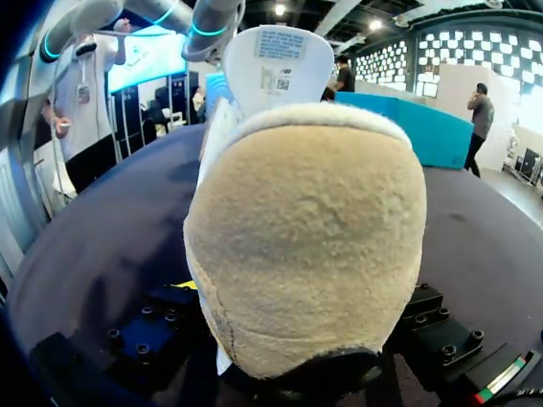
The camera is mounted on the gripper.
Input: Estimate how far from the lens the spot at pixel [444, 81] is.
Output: 315 cm.
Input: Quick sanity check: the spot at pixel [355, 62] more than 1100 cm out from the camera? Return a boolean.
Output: False
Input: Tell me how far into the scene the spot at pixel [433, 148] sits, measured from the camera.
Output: 34 cm.
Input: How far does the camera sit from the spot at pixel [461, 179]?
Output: 30 cm.
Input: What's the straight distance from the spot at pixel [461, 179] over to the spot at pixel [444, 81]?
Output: 601 cm.
